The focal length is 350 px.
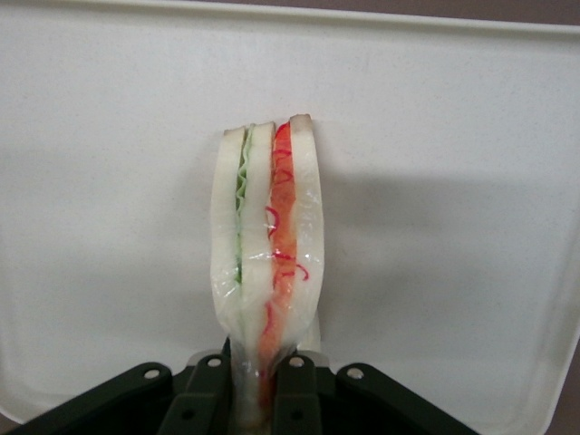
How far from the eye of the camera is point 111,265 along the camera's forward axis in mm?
218

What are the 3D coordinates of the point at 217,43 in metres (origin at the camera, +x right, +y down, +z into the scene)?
(-0.039, -0.093, 0.182)

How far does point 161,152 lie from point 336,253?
11.7cm

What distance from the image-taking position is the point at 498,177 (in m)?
0.198

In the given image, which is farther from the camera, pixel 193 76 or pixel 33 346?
pixel 33 346

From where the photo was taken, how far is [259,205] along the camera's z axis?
0.143 metres

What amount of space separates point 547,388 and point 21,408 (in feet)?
1.183

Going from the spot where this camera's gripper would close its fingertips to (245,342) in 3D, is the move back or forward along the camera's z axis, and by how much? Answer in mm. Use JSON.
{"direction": "back", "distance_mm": 39}

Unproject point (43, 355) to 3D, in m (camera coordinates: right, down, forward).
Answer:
(-0.170, 0.091, 0.238)

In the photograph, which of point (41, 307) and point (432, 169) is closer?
point (432, 169)

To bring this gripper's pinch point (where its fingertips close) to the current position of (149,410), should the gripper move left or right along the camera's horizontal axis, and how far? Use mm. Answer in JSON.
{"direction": "left", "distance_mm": 30}

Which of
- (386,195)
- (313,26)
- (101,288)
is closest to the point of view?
(313,26)

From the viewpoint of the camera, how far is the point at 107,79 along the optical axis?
188 mm

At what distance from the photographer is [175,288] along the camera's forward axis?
8.73 inches

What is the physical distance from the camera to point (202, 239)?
21.2 cm

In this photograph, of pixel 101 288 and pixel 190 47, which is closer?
pixel 190 47

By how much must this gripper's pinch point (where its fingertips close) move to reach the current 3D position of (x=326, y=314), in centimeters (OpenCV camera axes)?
(3.4, 0.7, 6.1)

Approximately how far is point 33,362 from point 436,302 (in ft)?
0.892

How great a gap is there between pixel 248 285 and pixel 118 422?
5.5cm

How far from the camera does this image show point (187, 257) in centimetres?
21.6

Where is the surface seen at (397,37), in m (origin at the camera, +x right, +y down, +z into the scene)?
(0.054, -0.095, 0.179)

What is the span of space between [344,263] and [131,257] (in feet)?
0.431

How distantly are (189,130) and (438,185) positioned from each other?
14.3 centimetres

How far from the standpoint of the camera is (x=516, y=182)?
0.198 m

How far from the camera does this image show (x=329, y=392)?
0.108 metres

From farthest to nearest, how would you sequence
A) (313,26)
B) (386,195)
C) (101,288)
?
(101,288) > (386,195) > (313,26)

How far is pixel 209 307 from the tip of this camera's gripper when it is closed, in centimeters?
7.4
